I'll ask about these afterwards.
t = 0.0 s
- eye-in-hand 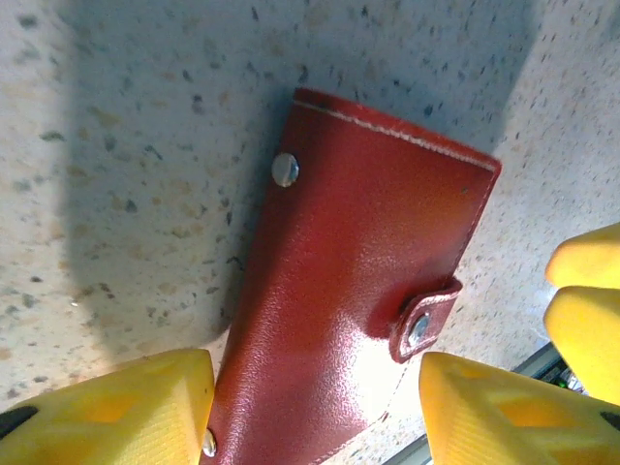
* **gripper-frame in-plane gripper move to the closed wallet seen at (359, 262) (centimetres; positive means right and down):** 1.0, -2.8
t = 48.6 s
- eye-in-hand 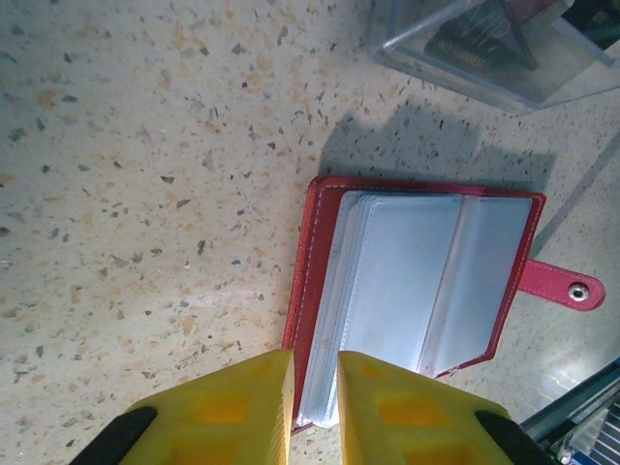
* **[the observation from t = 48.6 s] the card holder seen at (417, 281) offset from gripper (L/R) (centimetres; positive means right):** 4.1
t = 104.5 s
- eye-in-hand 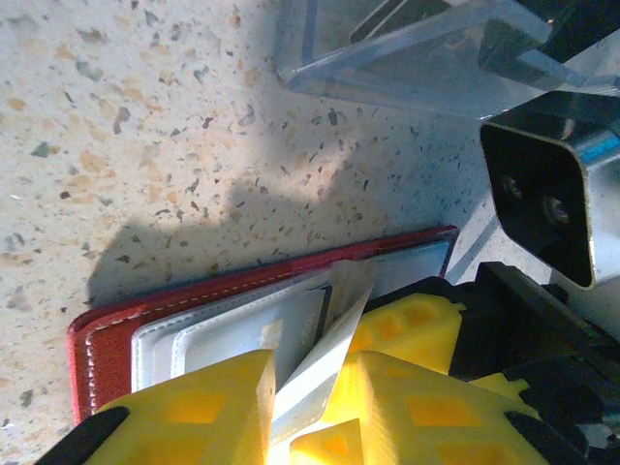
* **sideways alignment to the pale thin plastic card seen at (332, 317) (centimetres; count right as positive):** 0.6
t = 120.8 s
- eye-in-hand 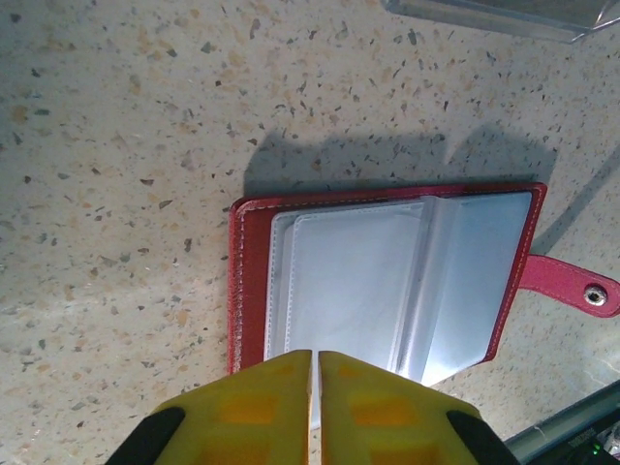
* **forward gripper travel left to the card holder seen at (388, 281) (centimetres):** 5.3
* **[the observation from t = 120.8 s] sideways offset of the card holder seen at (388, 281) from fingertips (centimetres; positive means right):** 2.8
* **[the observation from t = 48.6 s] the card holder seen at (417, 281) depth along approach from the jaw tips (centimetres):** 6.0
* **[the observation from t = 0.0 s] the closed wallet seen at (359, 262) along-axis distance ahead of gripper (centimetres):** 0.6
